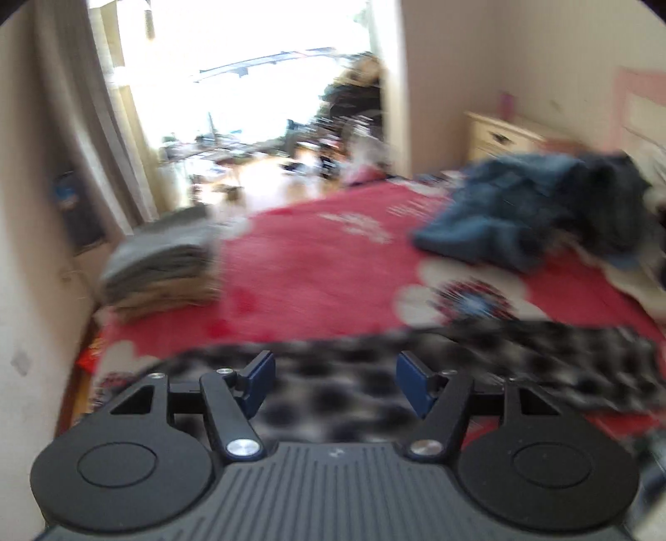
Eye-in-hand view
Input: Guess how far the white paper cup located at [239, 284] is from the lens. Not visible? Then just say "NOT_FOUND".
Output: NOT_FOUND
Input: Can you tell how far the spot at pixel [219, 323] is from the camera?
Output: about 46.0cm
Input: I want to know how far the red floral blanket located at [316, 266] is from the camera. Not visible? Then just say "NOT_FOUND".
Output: about 54.4cm
